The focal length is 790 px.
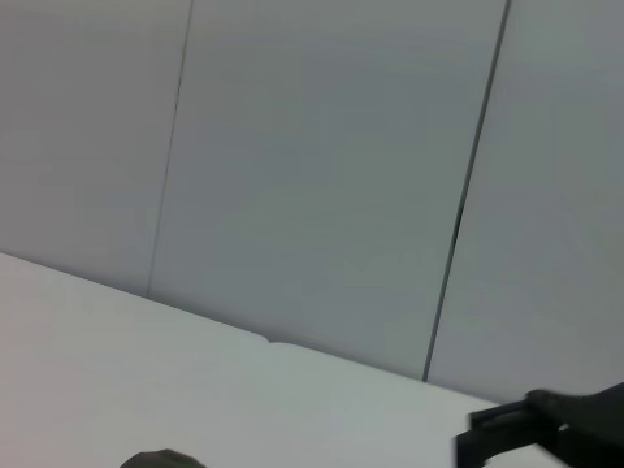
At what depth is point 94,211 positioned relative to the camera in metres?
0.981

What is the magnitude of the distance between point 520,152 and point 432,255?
5.28 inches

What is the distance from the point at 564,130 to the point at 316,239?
27.7 cm

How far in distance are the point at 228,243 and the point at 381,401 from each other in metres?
0.276

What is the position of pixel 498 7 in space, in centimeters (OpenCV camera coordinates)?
(17.7, -21.6, 76.9)

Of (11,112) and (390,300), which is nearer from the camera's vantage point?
(390,300)

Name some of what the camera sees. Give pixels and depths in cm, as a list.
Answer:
- pale panelled wall (315, 130): 85.5 cm

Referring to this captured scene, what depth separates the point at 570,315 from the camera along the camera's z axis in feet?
2.533

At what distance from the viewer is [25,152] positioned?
1.014 m

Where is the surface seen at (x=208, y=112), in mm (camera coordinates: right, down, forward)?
(-118, -139, 903)

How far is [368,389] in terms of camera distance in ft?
2.534

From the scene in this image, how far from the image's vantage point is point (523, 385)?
0.796m

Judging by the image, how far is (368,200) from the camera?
0.840 meters

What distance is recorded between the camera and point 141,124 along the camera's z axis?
0.941 m

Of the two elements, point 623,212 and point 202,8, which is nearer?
point 623,212

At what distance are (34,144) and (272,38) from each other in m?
0.356

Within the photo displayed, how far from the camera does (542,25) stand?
0.756 meters
